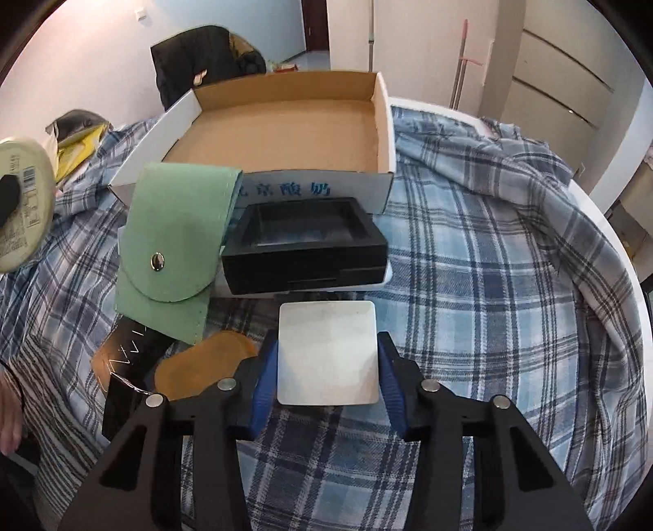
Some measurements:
How far away does the surface at x=122, y=271 sit from the point where this was shot (cm)? Leave out the unit. 11.2
How far away does the surface at x=272, y=162 sit from the point where this was shot (cm)? Leave out the unit. 19.9
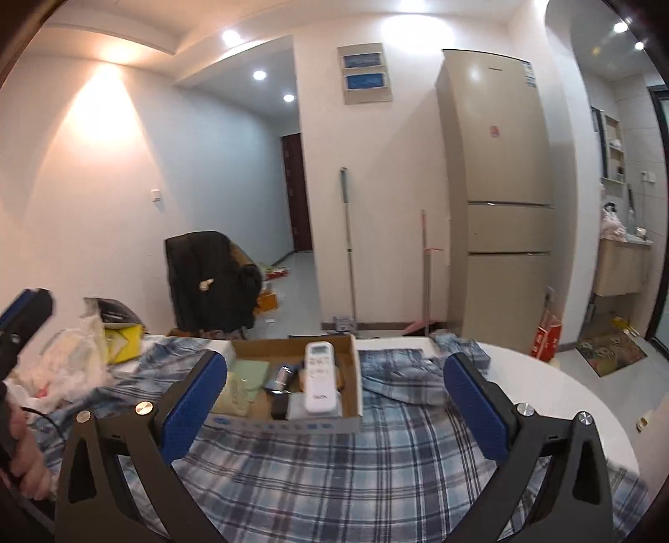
How far away does the surface at x=200, y=450 sit from the point where this was shot (cm)? Leave out the unit. 25.6
How far away does the surface at x=294, y=248 sit from the point where this was shot (cm)? Leave out the unit. 467.0
